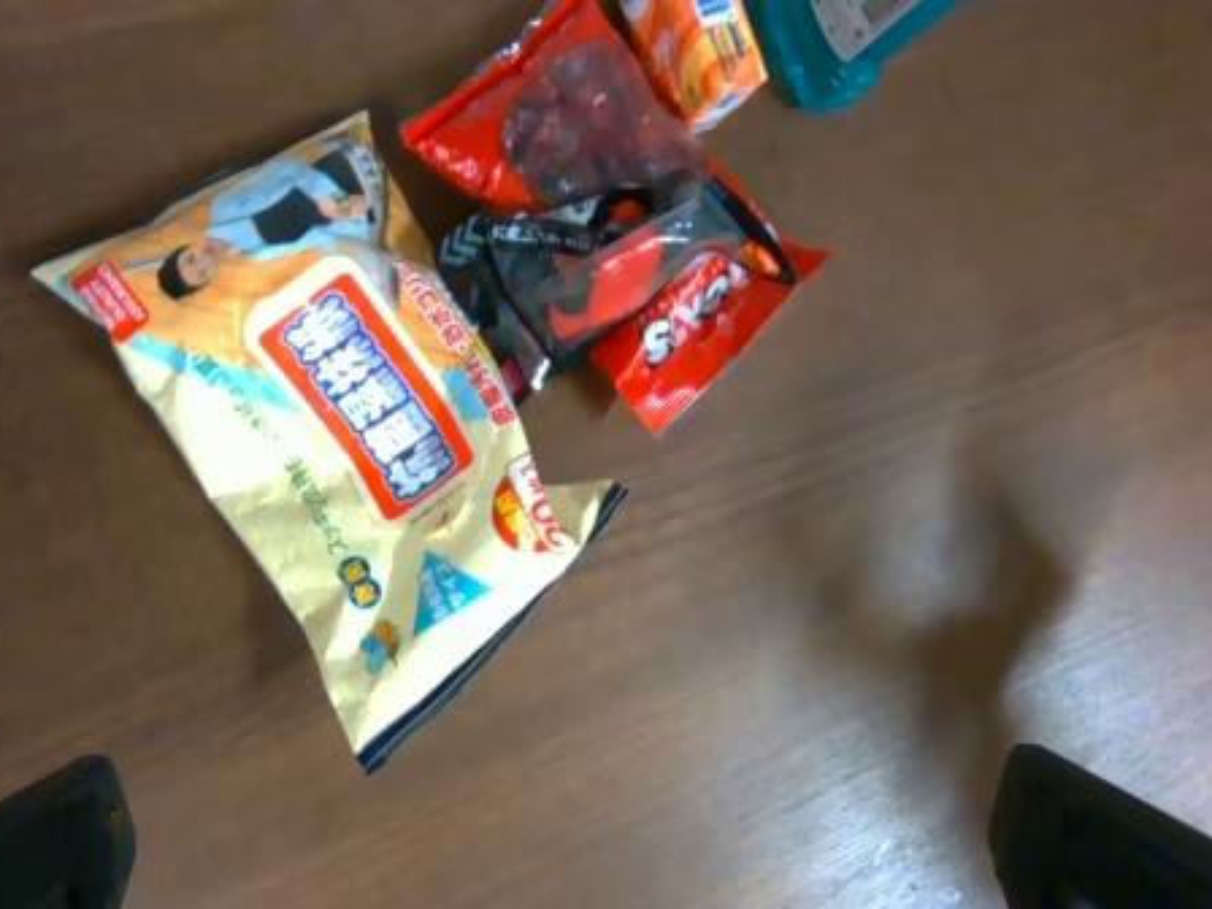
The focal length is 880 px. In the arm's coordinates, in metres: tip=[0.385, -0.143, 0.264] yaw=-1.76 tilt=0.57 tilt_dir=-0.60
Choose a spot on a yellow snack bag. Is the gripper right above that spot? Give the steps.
Yellow snack bag: pixel (298, 347)
Where the gripper would land: (405, 616)
Error right in the image ≈ -0.040 m
Error up in the image ≈ 0.096 m
Image right, in the arm's axes = (cos(yaw), sin(yaw)) = (cos(-1.76), sin(-1.76)) = (-0.188, -0.982)
Image up, in the arm's axes = (-sin(yaw), cos(yaw)) = (0.982, -0.188)
Move = error right · image right + error up · image up = -0.040 · (-0.188, -0.982) + 0.096 · (0.982, -0.188) = (0.102, 0.021) m
Goal = tip + move = (0.385, -0.143) + (0.102, 0.021) = (0.487, -0.122) m
Distance to move = √(0.102² + 0.021²) = 0.104 m
Lined up (within 0.02 m)? 0.104 ≥ 0.02, so no
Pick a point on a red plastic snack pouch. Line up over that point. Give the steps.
Red plastic snack pouch: pixel (555, 131)
Where the gripper would land: (405, 616)
Error right in the image ≈ 0.055 m
Error up in the image ≈ 0.190 m
Image right, in the arm's axes = (cos(yaw), sin(yaw)) = (cos(-1.76), sin(-1.76)) = (-0.188, -0.982)
Image up, in the arm's axes = (-sin(yaw), cos(yaw)) = (0.982, -0.188)
Move = error right · image right + error up · image up = 0.055 · (-0.188, -0.982) + 0.190 · (0.982, -0.188) = (0.176, -0.090) m
Goal = tip + move = (0.385, -0.143) + (0.176, -0.090) = (0.561, -0.233) m
Distance to move = √(0.176² + (-0.090)²) = 0.198 m
Lined up before moving (within 0.02 m)? 0.198 ≥ 0.02, so no
